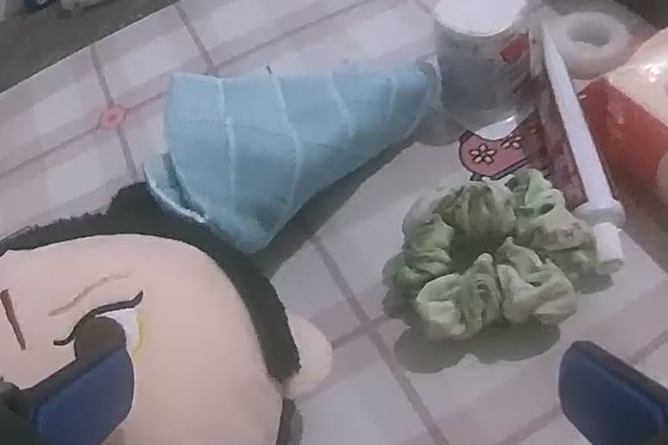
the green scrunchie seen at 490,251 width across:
2.4 inches
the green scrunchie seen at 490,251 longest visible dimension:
3.4 inches
